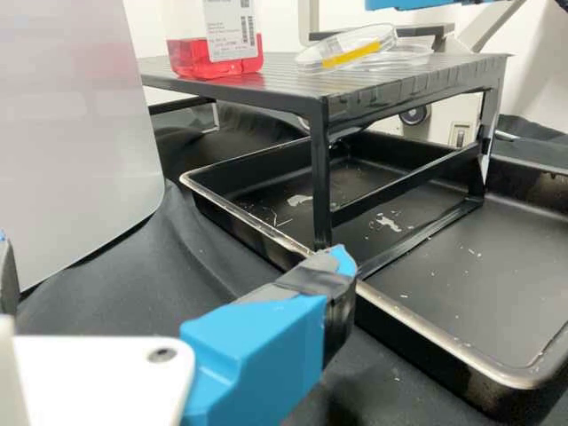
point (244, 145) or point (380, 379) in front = point (380, 379)
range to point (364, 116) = 27cm
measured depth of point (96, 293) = 33cm
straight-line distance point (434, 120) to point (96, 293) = 47cm
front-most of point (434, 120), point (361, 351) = point (361, 351)
